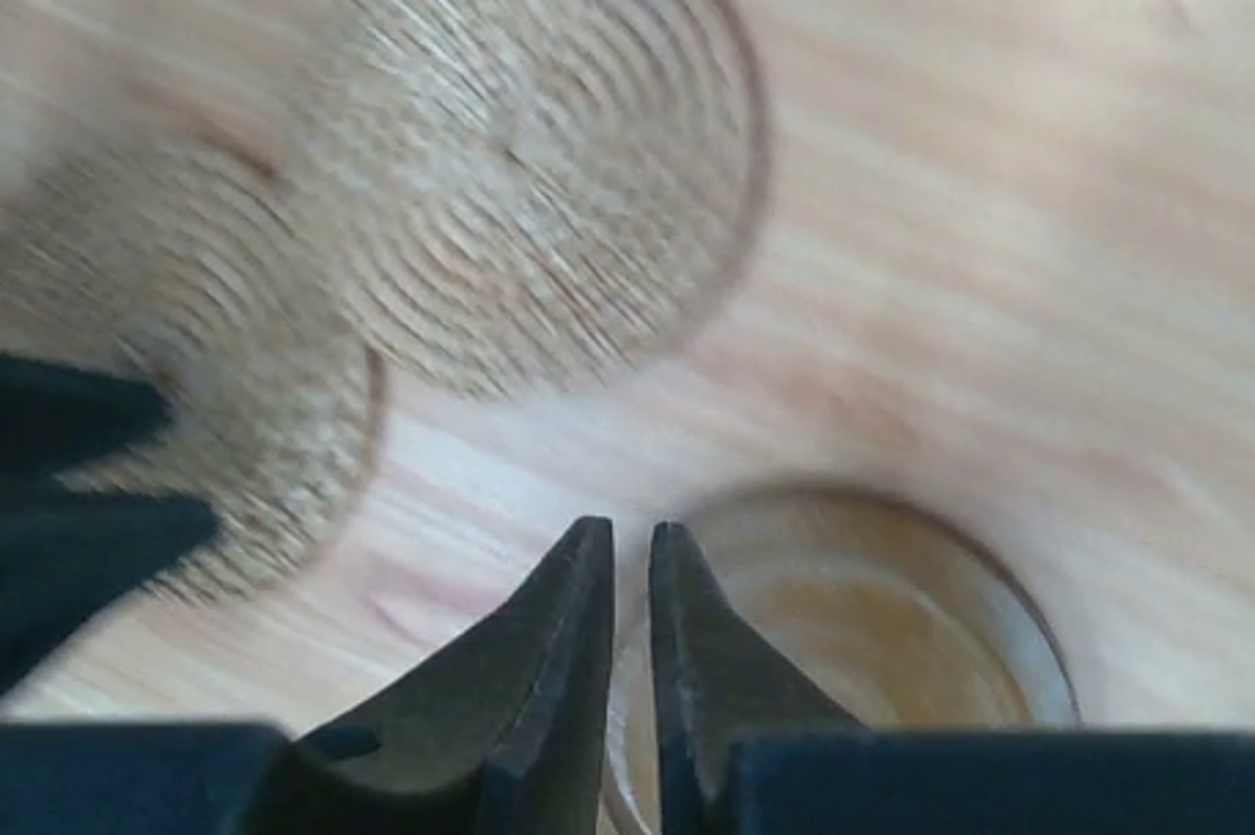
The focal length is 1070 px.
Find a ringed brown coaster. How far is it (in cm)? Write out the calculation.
Pixel: (528, 133)
Edge pixels: (323, 51), (746, 248)
Span in pixels = sqrt((746 - 323)**2 + (248 - 51)**2) = 467 px
Actual span ~ 10.0 cm
Depth = focal length * actual span / span in pixels = 1070 * 10.0 / 467 = 22.9 cm
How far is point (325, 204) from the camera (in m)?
0.231
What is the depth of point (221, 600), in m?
0.253
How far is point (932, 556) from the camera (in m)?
0.211
